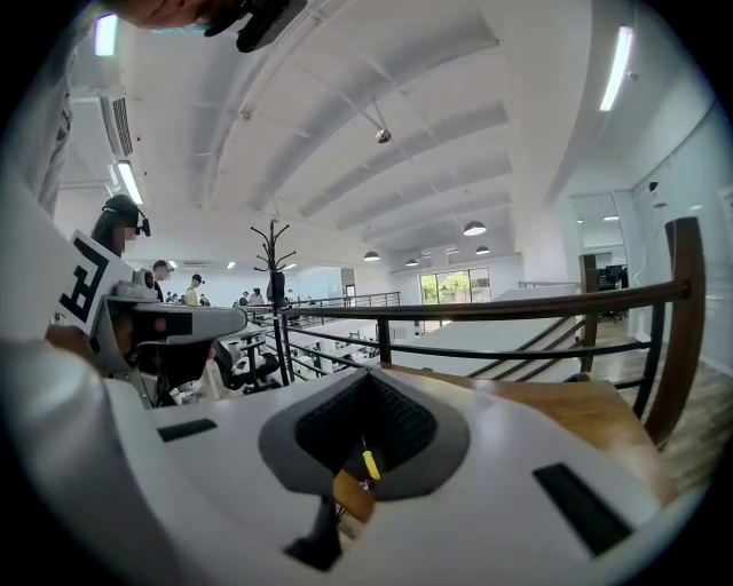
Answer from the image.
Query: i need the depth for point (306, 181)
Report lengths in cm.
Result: 367
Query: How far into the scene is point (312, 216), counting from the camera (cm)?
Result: 527
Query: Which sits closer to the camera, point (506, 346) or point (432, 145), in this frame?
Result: point (506, 346)
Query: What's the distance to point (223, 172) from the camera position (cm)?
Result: 259
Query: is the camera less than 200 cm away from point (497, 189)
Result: nope
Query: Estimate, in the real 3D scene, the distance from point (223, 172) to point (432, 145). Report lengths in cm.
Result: 426
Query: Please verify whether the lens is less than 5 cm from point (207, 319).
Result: nope
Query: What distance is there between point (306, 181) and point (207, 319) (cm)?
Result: 466
